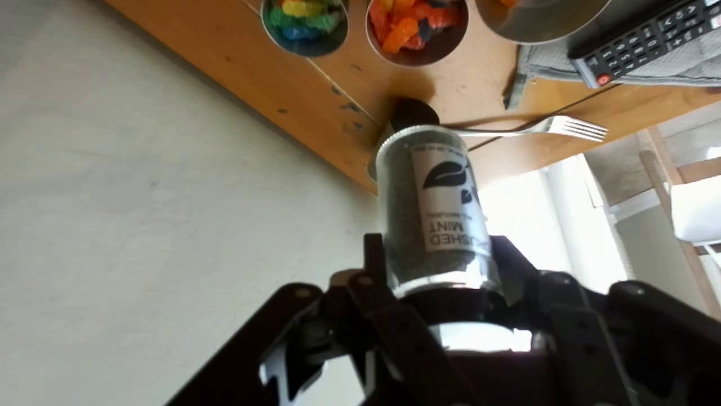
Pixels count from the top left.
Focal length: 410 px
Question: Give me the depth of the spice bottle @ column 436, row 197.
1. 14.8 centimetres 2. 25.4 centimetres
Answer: 1

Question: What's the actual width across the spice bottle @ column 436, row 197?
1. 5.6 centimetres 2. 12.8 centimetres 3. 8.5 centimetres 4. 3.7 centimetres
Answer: 4

